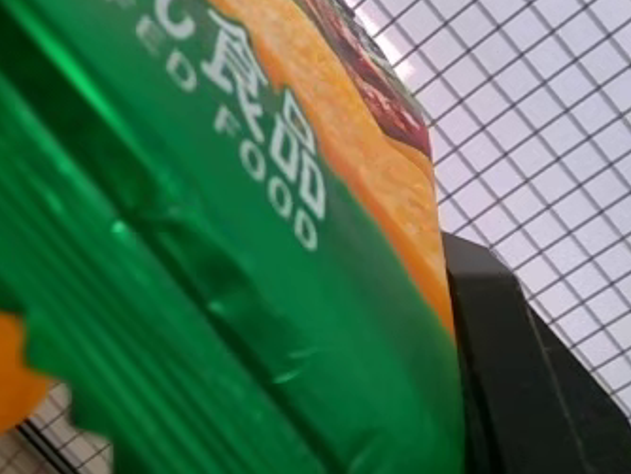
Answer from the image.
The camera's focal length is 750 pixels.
The spot at (541, 384) sits 68mm from the camera.
The spot at (46, 448) sits 408mm from the camera.
The spot at (469, 287) sits 76mm from the camera.
The spot at (584, 410) sits 68mm from the camera.
The spot at (501, 414) sits 64mm from the camera.
The spot at (482, 308) sits 74mm from the camera.
From the viewpoint of this photo, the spot at (501, 274) is 81mm away.
Measured in 3D, the distance from the spot at (46, 448) to the spot at (482, 308) is 389mm.
